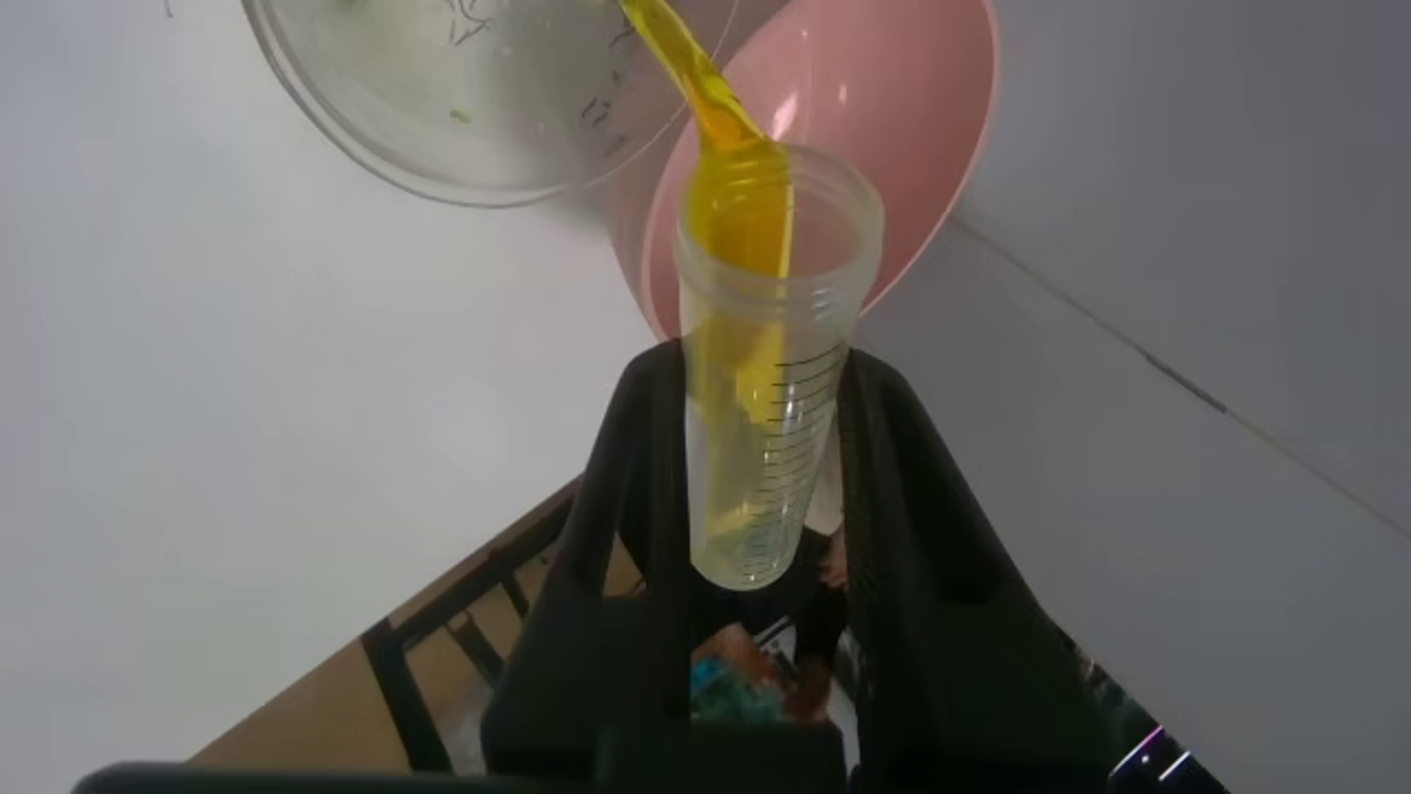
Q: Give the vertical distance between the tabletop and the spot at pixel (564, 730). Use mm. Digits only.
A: 192
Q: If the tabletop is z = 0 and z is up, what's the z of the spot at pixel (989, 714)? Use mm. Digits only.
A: 215
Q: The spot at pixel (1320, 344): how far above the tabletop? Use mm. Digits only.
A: 198
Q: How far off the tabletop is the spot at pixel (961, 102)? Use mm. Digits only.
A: 65
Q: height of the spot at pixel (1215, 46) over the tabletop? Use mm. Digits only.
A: 113
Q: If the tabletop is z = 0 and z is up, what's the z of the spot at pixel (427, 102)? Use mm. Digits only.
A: 0
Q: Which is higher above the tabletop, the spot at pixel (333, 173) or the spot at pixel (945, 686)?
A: spot at pixel (945, 686)
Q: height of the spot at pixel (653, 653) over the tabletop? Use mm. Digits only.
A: 190
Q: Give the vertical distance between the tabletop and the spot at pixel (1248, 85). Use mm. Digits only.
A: 129
